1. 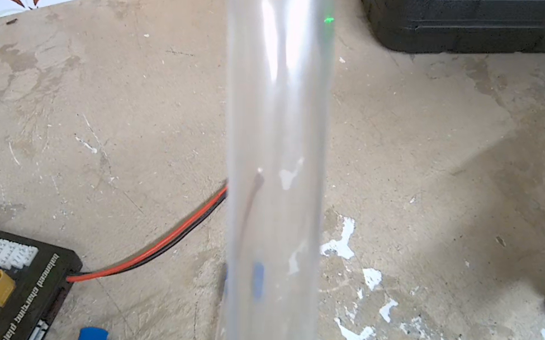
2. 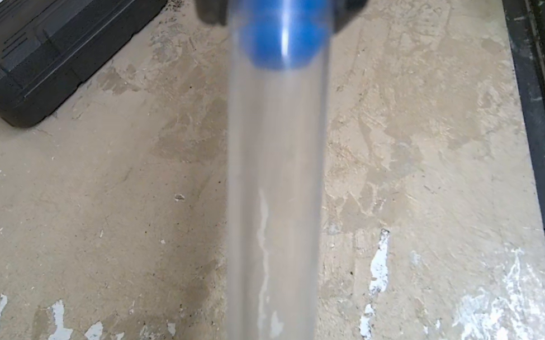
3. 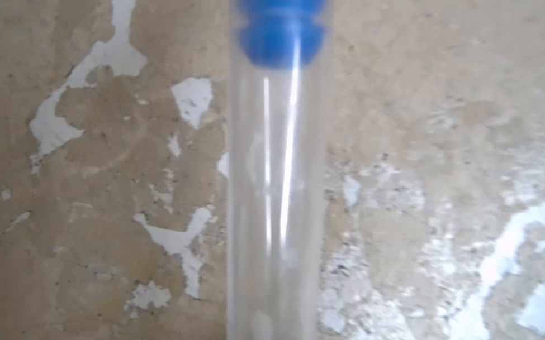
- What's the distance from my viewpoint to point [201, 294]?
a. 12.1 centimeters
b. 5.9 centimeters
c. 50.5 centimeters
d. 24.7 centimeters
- a.
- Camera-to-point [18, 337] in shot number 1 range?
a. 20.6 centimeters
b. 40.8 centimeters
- a.
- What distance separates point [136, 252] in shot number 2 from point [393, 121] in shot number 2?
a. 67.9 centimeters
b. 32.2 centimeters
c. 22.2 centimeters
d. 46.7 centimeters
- c.
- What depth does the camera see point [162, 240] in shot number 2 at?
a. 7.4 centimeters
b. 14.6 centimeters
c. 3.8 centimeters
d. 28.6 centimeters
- d.
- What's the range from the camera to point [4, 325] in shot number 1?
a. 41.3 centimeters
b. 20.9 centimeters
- b.
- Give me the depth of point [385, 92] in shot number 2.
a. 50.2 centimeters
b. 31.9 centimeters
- b.
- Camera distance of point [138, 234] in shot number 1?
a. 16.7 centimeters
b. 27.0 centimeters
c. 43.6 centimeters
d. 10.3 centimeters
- b.
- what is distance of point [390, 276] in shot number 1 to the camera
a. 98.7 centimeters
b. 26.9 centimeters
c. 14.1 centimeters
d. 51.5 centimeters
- b.
